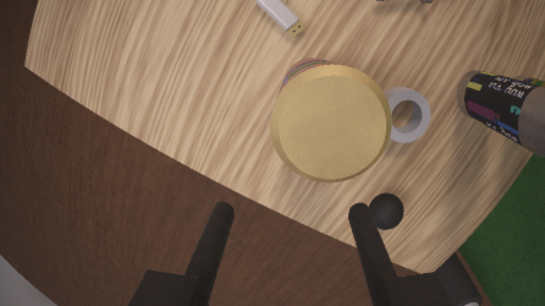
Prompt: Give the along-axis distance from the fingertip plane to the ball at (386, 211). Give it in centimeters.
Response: 8.5

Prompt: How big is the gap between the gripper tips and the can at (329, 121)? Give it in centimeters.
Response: 5.8

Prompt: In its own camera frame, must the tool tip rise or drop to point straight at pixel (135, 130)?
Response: up

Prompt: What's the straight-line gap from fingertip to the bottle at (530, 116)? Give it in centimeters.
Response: 18.2

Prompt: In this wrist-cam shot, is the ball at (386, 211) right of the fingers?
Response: Yes

